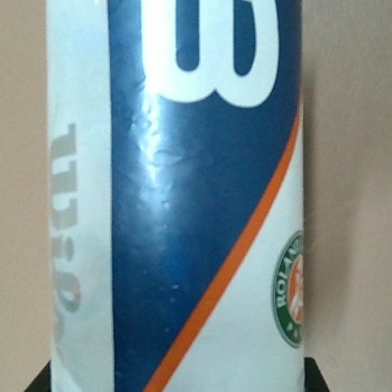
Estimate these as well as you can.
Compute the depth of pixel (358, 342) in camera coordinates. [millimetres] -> 212 mm, roughly.
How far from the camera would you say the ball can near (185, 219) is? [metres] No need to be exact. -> Around 0.09 m.
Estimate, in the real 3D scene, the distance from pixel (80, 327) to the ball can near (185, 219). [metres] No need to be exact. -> The distance is about 0.04 m.
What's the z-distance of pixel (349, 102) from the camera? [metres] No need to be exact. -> Pixel (349, 102) sits about 0.19 m away.
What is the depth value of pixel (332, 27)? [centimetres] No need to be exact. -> It's about 19 cm away.
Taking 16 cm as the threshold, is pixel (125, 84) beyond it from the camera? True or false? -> False
